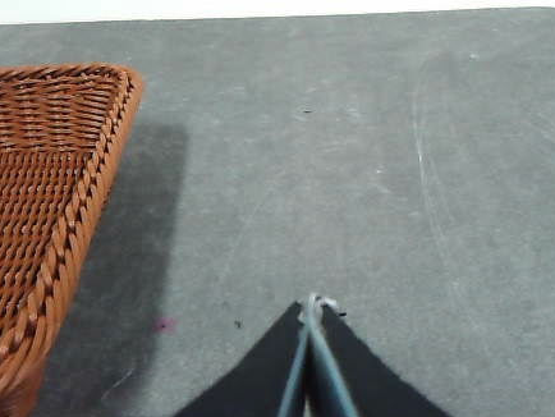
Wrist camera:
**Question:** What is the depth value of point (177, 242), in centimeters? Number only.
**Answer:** 34.9

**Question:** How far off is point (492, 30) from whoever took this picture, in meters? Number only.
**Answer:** 0.669

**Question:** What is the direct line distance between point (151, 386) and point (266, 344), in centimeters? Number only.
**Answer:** 17.6

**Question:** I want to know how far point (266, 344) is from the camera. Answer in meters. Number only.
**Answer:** 0.104

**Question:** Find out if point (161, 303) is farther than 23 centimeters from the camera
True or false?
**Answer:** True.

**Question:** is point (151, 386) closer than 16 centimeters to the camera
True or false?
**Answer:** False.

